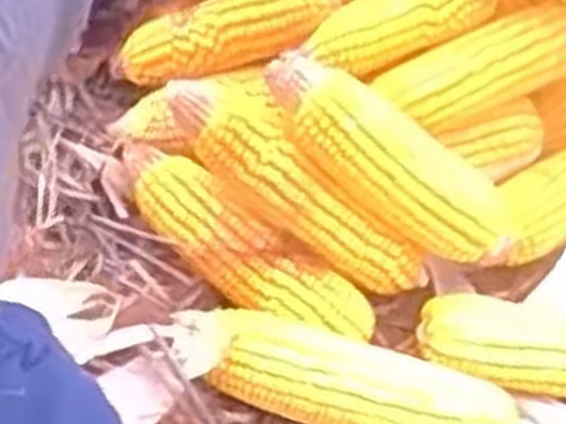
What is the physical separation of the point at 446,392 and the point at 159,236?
212 mm

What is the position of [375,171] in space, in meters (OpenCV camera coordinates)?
(0.056, -0.024, 0.721)

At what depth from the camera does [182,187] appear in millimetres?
760

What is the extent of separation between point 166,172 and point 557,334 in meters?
0.270

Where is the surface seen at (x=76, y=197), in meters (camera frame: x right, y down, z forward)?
(-0.136, -0.009, 0.760)

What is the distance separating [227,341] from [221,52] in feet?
0.691

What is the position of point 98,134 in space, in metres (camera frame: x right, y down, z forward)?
(-0.129, -0.054, 0.811)

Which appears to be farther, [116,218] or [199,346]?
[116,218]

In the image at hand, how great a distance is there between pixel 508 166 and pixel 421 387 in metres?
0.201

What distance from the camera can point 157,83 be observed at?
2.696 ft

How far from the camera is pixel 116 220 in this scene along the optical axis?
76.6 centimetres

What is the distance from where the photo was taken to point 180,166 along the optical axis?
76.7 centimetres

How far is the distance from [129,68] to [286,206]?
0.162 metres

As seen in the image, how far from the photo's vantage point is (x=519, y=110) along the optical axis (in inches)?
31.76

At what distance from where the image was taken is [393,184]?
0.723 m

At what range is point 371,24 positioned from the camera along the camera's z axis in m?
0.759

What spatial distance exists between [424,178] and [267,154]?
97 mm

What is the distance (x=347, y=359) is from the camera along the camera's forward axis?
690 millimetres

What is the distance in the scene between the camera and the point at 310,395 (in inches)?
27.14
